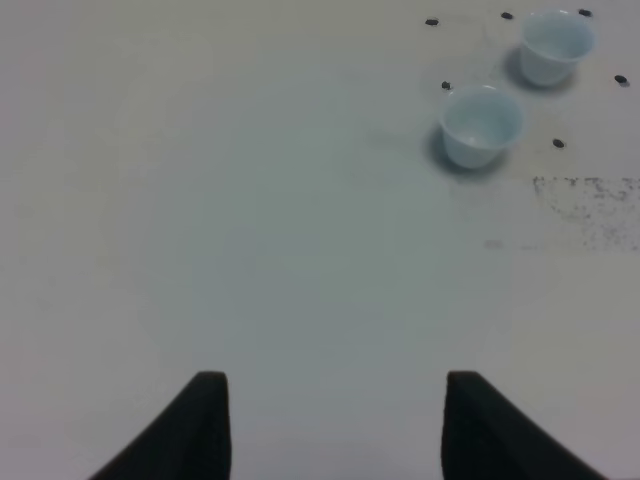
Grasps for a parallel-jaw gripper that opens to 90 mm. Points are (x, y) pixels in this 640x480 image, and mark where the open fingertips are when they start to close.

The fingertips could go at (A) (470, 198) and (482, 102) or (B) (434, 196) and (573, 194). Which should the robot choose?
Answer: A

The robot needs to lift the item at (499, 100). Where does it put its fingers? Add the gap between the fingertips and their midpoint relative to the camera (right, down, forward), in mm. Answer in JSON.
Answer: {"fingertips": [[416, 131], [530, 163]], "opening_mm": 75, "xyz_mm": [94, -62, 392]}

